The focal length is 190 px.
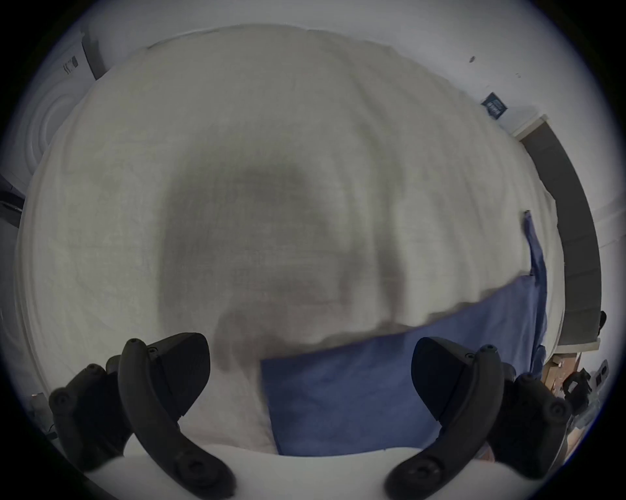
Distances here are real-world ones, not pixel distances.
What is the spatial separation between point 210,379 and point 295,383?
0.053 m

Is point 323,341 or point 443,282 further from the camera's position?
point 443,282

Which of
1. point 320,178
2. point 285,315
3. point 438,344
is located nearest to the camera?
point 438,344

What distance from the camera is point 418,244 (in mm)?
128

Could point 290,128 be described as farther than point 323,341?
Yes

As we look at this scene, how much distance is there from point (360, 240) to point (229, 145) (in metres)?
0.120

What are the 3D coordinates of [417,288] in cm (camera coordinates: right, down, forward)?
(7.6, 2.8, 12.0)

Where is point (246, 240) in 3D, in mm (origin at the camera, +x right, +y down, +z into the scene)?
(-40, -6, 106)

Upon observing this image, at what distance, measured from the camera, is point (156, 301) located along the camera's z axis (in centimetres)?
8.6

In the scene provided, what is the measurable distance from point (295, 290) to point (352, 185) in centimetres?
8.4

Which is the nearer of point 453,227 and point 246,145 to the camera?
point 246,145

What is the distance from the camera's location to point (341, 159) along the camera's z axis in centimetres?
13.2

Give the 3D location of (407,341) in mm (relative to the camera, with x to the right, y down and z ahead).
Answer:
(66, 64, 109)

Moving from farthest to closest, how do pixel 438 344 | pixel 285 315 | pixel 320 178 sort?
pixel 320 178 > pixel 285 315 > pixel 438 344

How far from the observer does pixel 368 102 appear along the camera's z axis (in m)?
0.162

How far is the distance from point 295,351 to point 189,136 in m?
0.181

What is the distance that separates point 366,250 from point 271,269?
62 mm

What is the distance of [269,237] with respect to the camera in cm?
10.9

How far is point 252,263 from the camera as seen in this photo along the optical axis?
10.4cm

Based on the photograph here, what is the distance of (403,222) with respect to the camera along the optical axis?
0.129 m

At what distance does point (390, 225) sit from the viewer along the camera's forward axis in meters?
0.126

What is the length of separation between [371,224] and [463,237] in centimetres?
10.9

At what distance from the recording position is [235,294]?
98 mm
